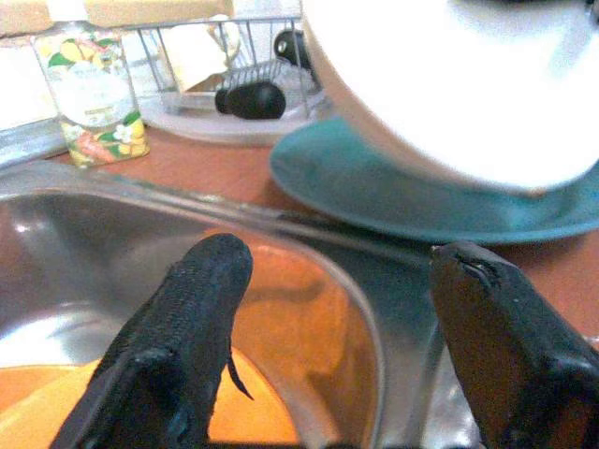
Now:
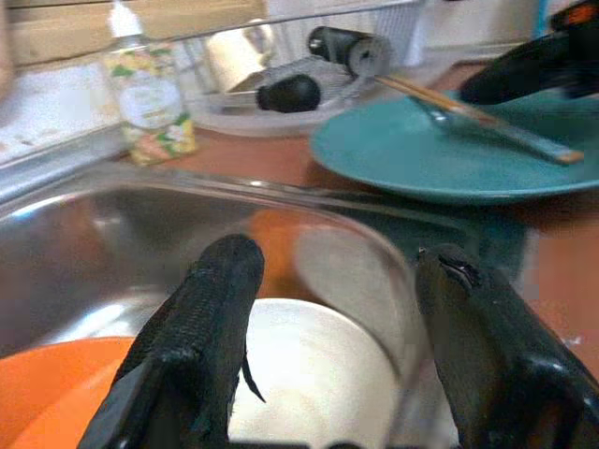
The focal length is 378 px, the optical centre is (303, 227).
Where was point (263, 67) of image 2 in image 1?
[225, 68]
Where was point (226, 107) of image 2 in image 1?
[182, 107]
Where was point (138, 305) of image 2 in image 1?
[70, 323]
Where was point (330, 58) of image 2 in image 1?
[297, 64]
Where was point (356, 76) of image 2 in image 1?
[321, 85]
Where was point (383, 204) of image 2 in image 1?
[346, 233]
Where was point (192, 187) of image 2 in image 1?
[137, 198]
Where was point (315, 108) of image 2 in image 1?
[279, 117]
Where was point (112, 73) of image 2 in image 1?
[50, 61]
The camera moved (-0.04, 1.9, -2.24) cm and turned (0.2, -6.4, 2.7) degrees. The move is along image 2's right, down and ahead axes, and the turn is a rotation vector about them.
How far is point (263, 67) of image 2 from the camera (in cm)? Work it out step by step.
Same point in image 1: (225, 68)
Lens distortion: small
Without the rotation = (225, 68) rotated by (-0.2, 6.4, -2.7) degrees = (261, 75)
Shift in y = 75 - 67 = 8 px, too small to triangulate
Estimated depth ~ 52.0 cm
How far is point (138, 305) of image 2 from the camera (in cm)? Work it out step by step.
Same point in image 1: (70, 323)
Lens distortion: small
Without the rotation = (70, 323) rotated by (-0.2, 6.4, -2.7) degrees = (129, 328)
Shift in y = 328 - 305 = 23 px
Pixels from centre = 328 - 227 = 101 px
Depth = (focal length * move down - pixels from centre * move ahead) / shift = (378 * 1.9 - 101 * (-2.24)) / 23 = (718.2 - (-226.24)) / 23 = 944.44 / 23 = 41.1 cm
